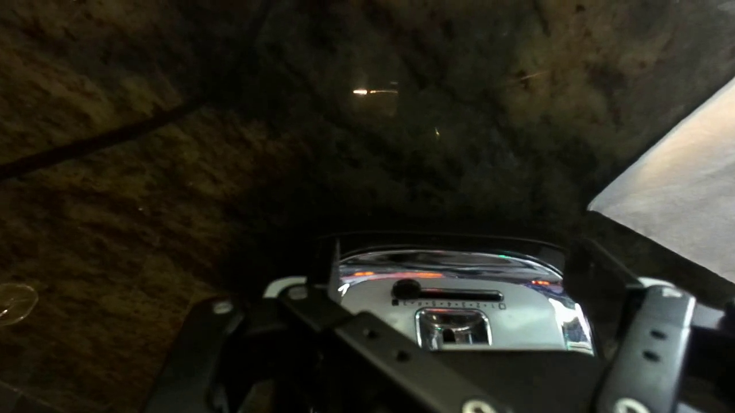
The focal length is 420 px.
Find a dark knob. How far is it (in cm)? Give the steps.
Location: (406, 289)
Edges: (392, 289), (421, 289)
Size in the image = 421 - 392 = 29 px
True size ~ 1.4 cm
Depth = focal length * true size / size in the image = 420 * 1.4 / 29 = 20.3 cm
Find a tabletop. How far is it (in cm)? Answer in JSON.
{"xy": [143, 218], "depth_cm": 24.6}
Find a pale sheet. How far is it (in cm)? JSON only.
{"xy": [677, 189], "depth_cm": 22.8}
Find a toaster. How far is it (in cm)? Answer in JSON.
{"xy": [532, 324], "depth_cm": 20.0}
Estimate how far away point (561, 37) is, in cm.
17.5
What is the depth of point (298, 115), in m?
0.199
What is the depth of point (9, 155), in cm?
21.4
